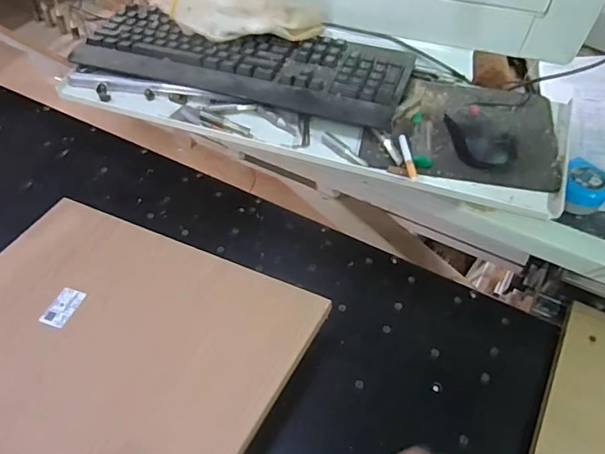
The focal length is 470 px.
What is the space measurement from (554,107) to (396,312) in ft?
1.07

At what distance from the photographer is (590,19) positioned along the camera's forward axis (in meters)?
0.63

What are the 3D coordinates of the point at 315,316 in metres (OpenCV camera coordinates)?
(0.013, 0.112, 0.574)

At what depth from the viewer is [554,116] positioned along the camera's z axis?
643mm

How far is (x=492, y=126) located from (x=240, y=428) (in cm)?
43.4

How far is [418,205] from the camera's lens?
1082 mm

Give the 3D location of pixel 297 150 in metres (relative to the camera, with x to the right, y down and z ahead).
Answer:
(-0.010, -0.088, 0.595)

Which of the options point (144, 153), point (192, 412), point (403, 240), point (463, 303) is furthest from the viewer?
point (403, 240)

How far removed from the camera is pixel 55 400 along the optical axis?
0.53 meters

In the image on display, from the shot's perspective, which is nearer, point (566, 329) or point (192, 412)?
point (192, 412)

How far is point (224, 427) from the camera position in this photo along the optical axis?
475 millimetres

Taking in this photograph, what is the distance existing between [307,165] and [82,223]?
1.920 feet

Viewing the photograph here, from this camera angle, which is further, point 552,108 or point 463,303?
point 463,303

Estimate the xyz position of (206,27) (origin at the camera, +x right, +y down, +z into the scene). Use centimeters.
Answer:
(-13.2, -25.9, 65.7)

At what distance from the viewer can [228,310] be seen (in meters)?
0.60

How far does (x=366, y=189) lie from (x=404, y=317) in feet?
1.54

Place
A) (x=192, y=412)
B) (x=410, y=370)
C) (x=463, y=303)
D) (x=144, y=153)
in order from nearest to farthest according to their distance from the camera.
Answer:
(x=192, y=412)
(x=410, y=370)
(x=463, y=303)
(x=144, y=153)

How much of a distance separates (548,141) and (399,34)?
0.26 meters

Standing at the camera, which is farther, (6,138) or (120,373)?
(6,138)

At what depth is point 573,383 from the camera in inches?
24.69

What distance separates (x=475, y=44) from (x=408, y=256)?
653 mm

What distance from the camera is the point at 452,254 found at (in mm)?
1632

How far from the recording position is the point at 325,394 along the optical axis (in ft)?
2.00
